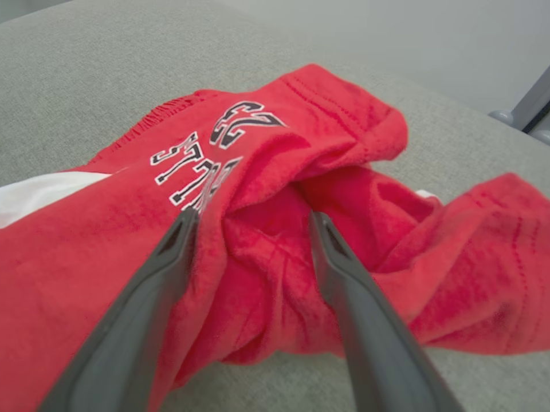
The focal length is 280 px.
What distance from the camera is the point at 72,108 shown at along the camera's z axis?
0.207m

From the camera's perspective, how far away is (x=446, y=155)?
0.689ft

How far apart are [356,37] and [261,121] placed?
0.562m

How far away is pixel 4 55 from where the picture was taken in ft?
0.839

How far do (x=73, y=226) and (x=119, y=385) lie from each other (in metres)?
0.084

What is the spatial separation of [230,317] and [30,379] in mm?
73

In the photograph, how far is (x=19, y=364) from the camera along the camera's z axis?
0.296 feet

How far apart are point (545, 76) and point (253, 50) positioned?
0.446 m

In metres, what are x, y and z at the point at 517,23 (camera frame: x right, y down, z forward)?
(0.349, -0.264, 0.400)

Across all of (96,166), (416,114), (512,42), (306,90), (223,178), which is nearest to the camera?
(223,178)

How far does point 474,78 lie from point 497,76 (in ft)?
0.107

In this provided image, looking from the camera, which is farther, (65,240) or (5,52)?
(5,52)

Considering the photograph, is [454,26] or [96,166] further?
[454,26]

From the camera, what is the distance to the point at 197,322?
8.9 centimetres

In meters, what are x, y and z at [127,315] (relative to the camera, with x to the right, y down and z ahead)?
(-0.034, 0.025, 0.063)

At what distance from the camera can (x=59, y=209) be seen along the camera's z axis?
112 millimetres

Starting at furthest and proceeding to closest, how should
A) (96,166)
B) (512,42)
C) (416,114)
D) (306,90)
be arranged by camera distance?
(512,42)
(416,114)
(96,166)
(306,90)

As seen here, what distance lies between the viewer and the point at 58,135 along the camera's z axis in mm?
190

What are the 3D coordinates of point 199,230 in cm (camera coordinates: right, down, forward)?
(-2.6, 0.8, 9.5)

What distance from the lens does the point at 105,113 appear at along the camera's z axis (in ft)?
0.671

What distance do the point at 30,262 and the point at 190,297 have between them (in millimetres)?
74

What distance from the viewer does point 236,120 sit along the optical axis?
11.7 centimetres
